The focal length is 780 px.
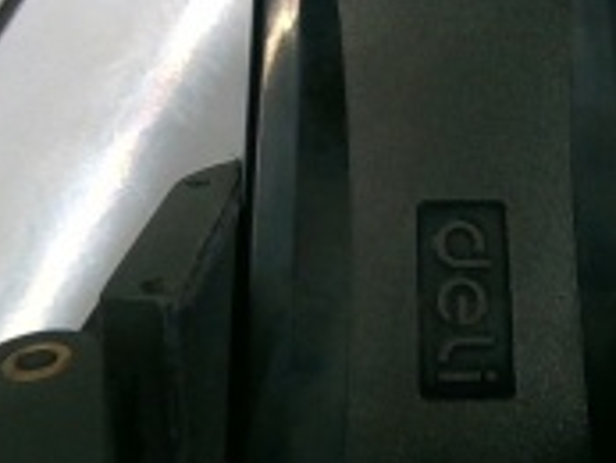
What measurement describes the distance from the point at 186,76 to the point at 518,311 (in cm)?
9.1

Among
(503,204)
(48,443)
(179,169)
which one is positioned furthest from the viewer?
(179,169)

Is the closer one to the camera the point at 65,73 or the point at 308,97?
the point at 308,97

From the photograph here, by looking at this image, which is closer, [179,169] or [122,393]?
[122,393]

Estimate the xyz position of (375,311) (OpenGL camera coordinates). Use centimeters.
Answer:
(0.7, -0.8, -7.6)

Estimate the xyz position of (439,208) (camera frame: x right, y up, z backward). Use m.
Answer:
(0.013, 0.002, -0.077)

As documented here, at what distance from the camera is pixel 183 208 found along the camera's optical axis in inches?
3.28

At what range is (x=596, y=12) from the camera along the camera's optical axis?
0.263ft

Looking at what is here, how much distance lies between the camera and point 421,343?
0.075m

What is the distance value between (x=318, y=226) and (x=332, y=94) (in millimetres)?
14

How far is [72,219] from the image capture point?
0.137 m

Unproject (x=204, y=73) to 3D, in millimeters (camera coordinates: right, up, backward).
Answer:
(-19, 30, -146)

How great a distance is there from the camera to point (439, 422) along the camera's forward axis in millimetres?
73

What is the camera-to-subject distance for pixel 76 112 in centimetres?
14.3

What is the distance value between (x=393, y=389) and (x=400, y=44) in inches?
1.41

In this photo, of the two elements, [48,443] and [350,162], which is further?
[350,162]

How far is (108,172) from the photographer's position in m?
0.140

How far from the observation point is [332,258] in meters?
0.077

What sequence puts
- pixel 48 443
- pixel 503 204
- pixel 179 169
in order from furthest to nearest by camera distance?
1. pixel 179 169
2. pixel 503 204
3. pixel 48 443

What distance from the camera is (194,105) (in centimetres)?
14.4

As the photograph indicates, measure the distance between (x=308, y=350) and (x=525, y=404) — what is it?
0.83 inches
